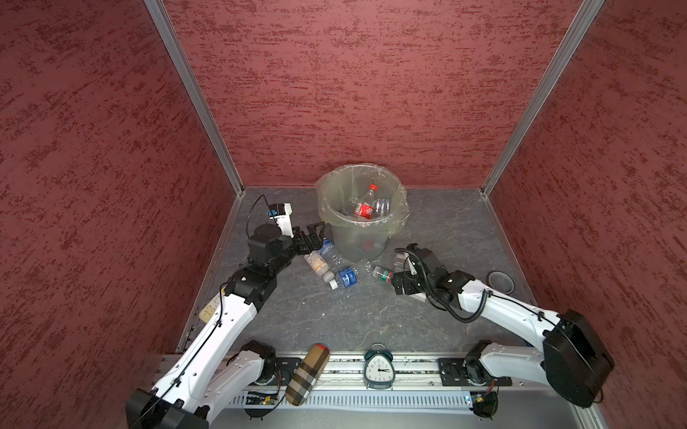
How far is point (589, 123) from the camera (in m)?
0.731
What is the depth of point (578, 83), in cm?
77.2
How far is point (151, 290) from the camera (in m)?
0.731
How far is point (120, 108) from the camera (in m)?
0.629
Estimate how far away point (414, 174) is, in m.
1.203
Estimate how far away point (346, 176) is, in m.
0.911
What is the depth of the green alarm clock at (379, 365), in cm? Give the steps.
True span: about 8.4 cm
Edge pixels: (364, 365), (394, 365)
Apparent span = 394 - 364 = 30 px
Focal length: about 260 px
Depth = focal length * true span / apparent span = 260 * 8.4 / 30 = 72.8 cm
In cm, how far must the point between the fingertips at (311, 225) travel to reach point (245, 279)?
26.1
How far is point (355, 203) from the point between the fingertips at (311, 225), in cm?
26.5
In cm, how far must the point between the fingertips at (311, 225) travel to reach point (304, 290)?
29.7
